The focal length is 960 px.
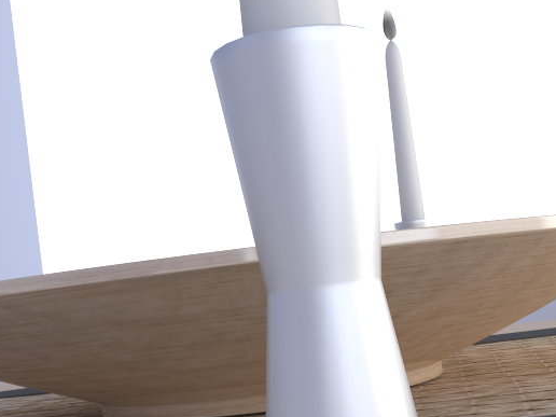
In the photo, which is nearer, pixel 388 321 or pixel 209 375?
pixel 388 321

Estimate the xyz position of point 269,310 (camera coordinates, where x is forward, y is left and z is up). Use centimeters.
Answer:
(23, 0, -2)

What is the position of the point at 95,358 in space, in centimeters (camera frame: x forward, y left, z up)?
(44, 8, -7)

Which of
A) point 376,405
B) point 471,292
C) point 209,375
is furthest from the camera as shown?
point 209,375

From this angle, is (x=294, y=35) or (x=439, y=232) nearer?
(x=294, y=35)

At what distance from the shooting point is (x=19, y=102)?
339 cm

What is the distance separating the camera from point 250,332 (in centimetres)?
42

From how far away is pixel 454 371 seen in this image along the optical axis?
0.61m

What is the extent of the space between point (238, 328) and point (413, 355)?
0.12 m

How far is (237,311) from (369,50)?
0.20m

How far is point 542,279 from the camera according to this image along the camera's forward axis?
46cm

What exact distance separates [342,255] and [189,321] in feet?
0.65

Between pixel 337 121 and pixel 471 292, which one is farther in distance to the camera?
pixel 471 292

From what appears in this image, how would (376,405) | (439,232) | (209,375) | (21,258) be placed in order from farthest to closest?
(21,258), (209,375), (439,232), (376,405)

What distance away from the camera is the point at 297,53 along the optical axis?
0.71 feet

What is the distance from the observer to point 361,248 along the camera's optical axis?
221mm

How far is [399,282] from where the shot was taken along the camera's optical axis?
404 mm

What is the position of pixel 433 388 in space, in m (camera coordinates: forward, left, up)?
(0.53, -0.09, -0.10)

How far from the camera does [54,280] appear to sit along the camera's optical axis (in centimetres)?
38

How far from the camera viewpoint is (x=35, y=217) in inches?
132

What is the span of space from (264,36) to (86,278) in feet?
0.62

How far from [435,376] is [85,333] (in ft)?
0.78
